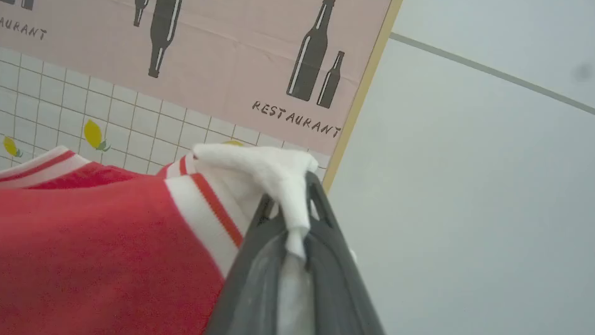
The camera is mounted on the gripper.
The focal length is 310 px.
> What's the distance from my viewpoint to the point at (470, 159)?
Roughly 78.4 cm from the viewpoint.
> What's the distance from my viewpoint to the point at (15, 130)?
Roughly 59.5 cm from the viewpoint.
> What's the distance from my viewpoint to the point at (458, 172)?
Roughly 79.4 cm from the viewpoint.
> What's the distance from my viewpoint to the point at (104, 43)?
Roughly 54.6 cm from the viewpoint.
